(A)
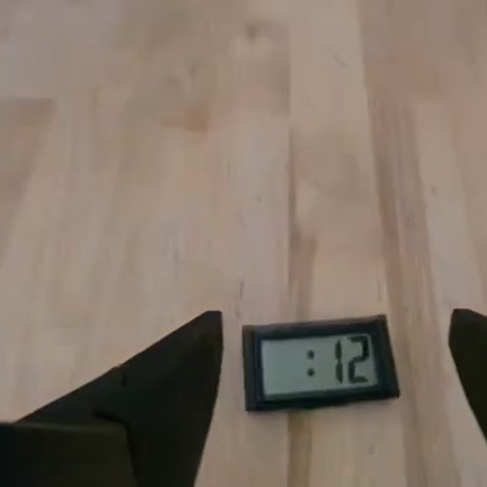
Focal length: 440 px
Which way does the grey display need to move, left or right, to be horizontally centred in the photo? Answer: left
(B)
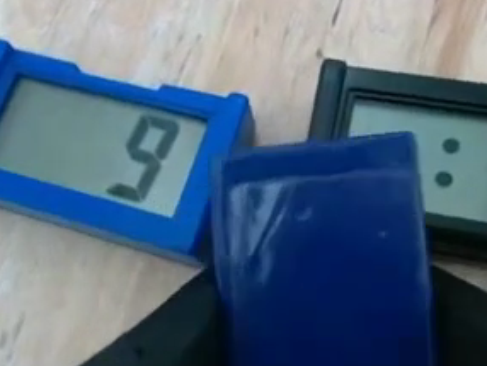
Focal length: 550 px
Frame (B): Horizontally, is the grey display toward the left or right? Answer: left
